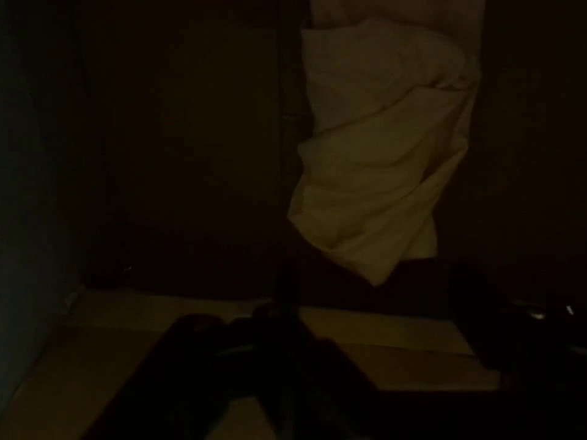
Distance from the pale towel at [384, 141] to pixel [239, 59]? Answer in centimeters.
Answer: about 12.5 cm
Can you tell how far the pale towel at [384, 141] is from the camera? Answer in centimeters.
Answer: about 32.2 cm
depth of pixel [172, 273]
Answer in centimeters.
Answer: about 46.8 cm
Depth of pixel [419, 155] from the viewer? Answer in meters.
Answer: about 0.329 m
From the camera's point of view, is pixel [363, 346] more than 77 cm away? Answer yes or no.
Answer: no
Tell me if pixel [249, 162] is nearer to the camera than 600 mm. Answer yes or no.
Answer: yes
